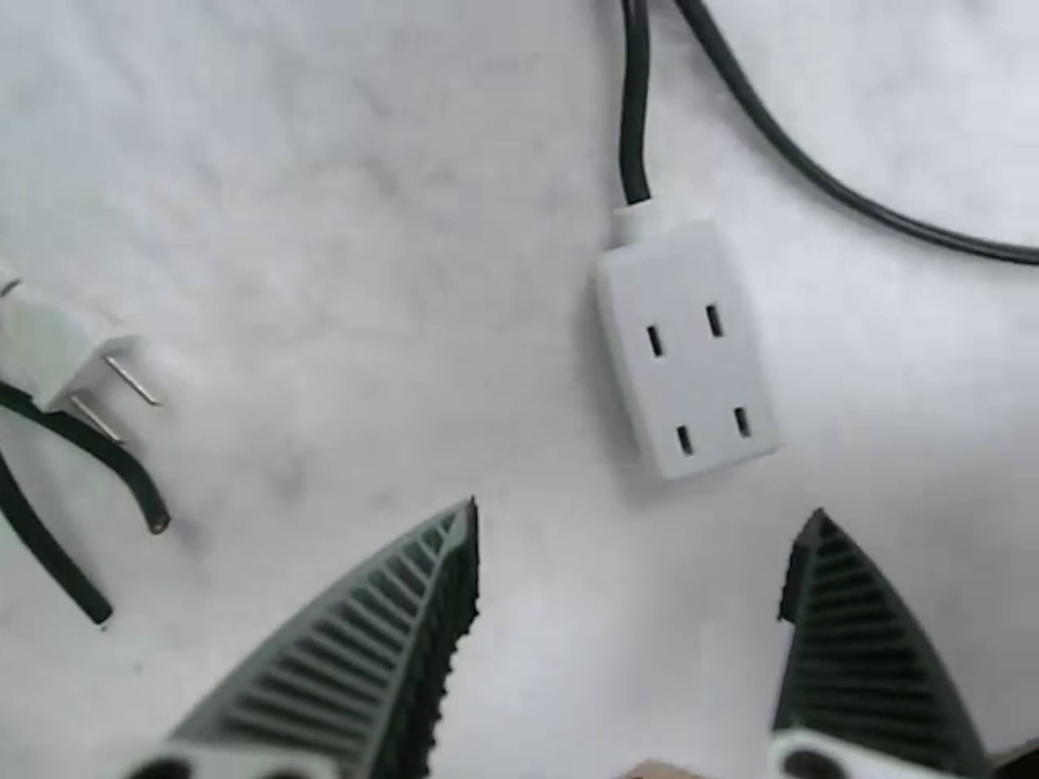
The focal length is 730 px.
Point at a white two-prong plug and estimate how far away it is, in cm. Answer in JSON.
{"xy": [59, 348], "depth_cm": 16.2}
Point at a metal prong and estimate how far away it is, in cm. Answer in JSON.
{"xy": [124, 374], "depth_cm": 16.9}
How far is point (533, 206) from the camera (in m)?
0.159
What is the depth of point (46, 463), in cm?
17.7
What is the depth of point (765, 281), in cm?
16.1
